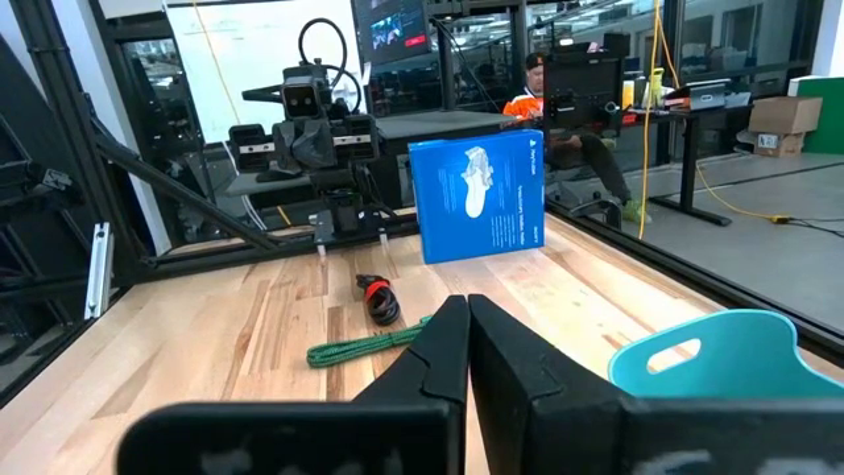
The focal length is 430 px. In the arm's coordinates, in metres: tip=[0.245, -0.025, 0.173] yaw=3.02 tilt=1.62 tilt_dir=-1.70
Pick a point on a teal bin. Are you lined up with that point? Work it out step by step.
Teal bin: pixel (748, 367)
Where the gripper would land, going straight down: below the image
Offset right in the image: about 0.163 m
Offset up in the image: about 0.114 m
Image right, in the arm's axes = (cos(yaw), sin(yaw)) = (cos(3.02), sin(3.02)) = (-0.993, 0.121)
Image up, in the arm's axes = (-sin(yaw), cos(yaw)) = (-0.121, -0.993)
Move = offset right * image right + offset up * image up = 0.163 * (-0.993, 0.121) + 0.114 * (-0.121, -0.993) = (-0.176, -0.093) m
Goal = tip + move = (0.245, -0.025) + (-0.176, -0.093) = (0.069, -0.118) m
Length of the move = sqrt((-0.176)^2 + (-0.093)^2) = 0.199 m
Lined up (within 0.02 m)? 0.199 >= 0.02, so no
